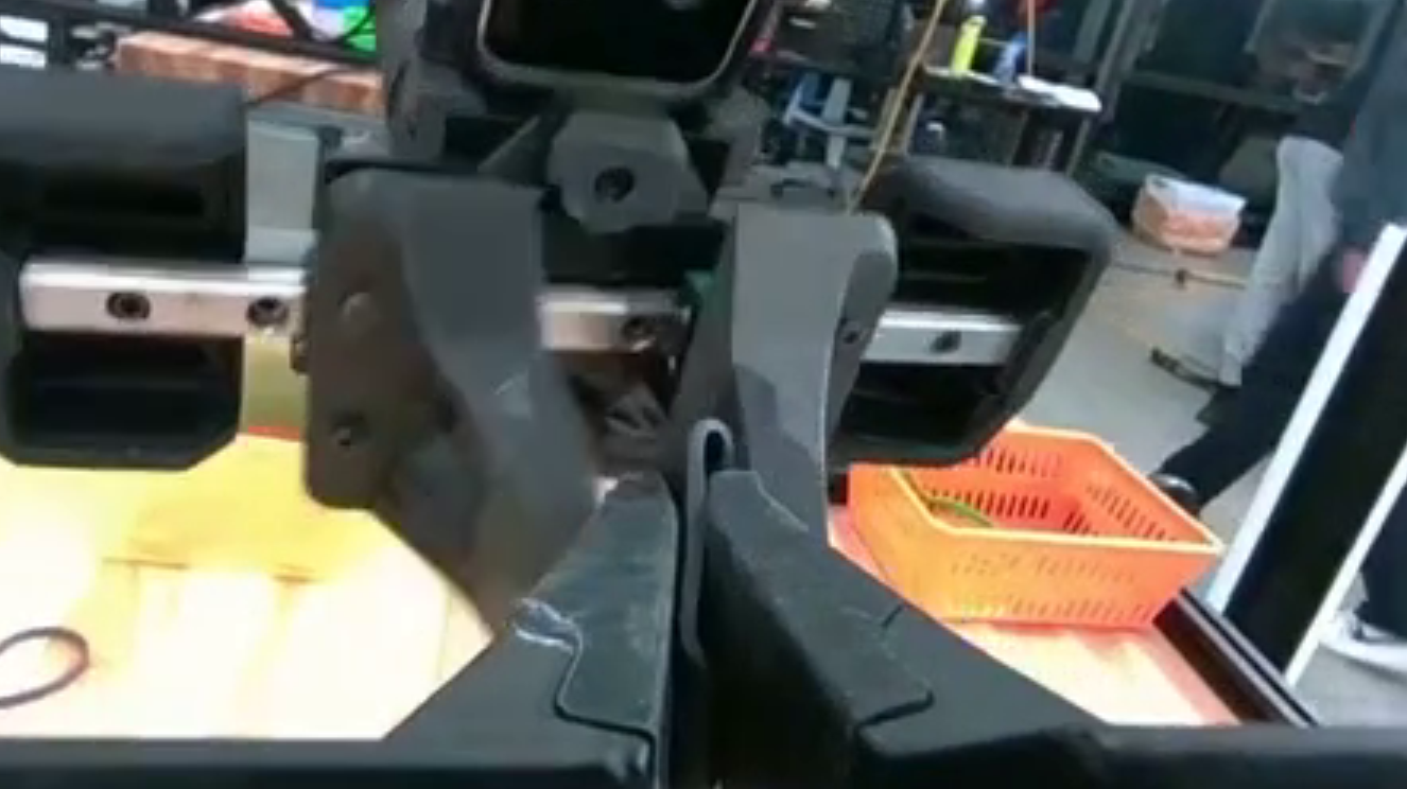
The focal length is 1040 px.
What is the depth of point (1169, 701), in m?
0.456
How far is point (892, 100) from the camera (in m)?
4.123
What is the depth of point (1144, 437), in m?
2.961
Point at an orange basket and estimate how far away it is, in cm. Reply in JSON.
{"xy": [1090, 551], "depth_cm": 46.5}
